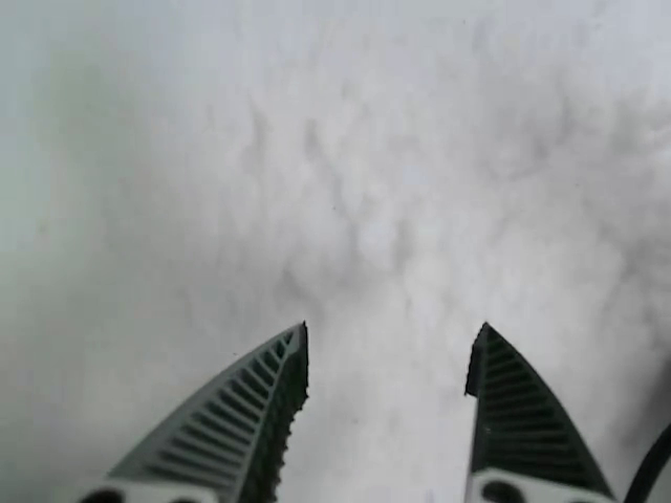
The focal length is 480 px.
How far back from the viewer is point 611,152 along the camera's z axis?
15.2 centimetres

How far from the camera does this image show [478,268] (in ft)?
0.504

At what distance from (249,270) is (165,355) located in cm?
4.0

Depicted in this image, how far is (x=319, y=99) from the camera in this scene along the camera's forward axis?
0.525 feet

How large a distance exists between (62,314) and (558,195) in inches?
6.65

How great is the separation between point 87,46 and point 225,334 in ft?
0.364

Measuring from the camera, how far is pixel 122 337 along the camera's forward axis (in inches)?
6.35

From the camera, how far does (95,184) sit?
0.165 meters

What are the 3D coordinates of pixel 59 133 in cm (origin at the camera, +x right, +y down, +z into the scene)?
(-9.3, -3.9, 16.7)

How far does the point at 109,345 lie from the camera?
0.161m

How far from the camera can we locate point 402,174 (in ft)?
0.514

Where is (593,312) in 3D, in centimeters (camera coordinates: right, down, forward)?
(8.4, 2.1, 15.0)

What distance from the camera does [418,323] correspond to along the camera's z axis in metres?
0.154

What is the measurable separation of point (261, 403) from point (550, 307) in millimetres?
101

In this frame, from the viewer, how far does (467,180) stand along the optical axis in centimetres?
15.5

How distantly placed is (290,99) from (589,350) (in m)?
0.126

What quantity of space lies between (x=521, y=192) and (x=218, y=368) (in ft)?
0.374

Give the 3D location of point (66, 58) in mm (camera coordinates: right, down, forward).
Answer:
(-90, -66, 167)
